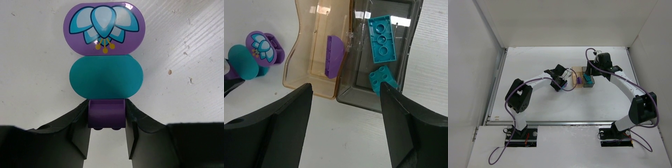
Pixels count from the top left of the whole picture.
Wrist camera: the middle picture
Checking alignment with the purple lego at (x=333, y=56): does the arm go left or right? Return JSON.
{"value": "left"}

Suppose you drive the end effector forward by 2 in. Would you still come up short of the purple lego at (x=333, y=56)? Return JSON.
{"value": true}

